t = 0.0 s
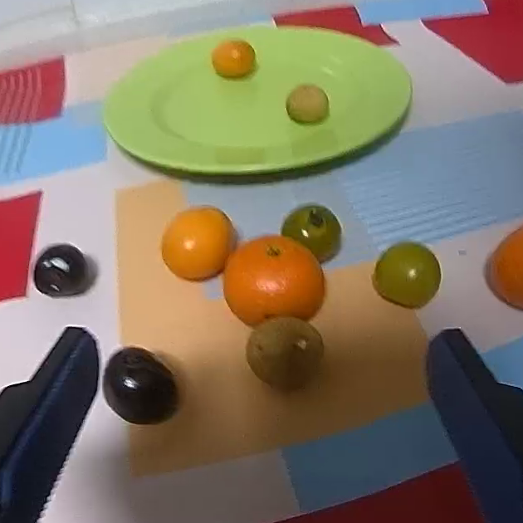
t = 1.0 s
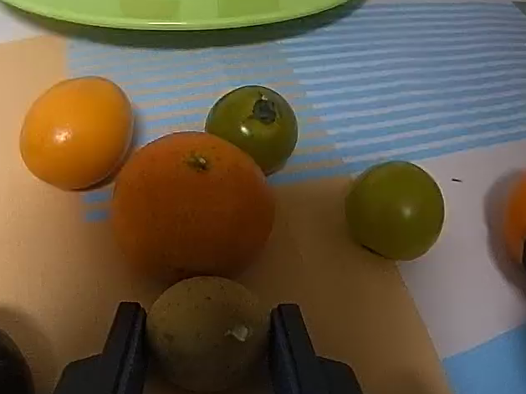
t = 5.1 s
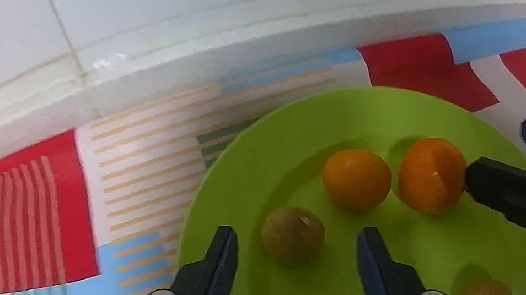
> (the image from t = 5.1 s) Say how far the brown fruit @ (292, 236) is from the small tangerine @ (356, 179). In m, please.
around 0.042 m
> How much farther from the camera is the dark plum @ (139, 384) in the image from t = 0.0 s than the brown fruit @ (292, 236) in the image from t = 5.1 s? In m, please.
0.024 m
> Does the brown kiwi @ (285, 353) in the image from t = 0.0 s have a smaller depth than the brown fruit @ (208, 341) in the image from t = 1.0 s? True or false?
false
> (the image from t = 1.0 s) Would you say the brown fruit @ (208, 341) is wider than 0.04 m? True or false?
false
